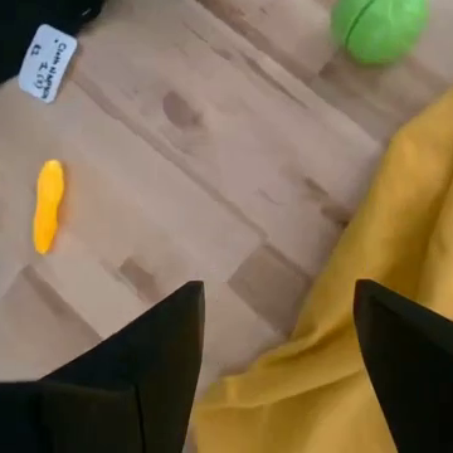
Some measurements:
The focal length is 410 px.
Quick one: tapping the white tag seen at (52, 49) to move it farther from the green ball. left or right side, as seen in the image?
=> right
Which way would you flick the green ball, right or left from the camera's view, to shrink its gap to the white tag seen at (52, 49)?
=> left
